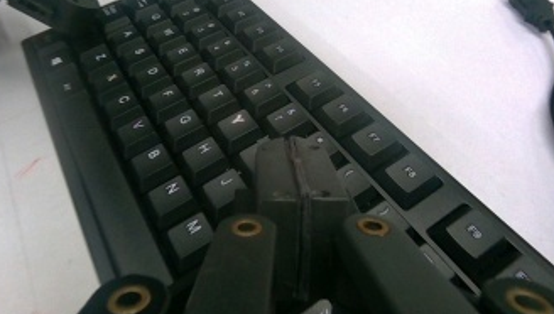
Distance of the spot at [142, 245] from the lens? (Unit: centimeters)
roughly 12.7 centimeters
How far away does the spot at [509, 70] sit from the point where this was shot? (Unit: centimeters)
roughly 19.9 centimeters
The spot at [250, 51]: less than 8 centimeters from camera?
nope
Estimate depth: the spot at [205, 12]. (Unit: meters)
roughly 0.200 meters
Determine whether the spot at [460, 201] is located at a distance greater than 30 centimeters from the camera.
nope
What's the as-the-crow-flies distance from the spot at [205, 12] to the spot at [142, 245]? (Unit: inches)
roughly 5.3 inches
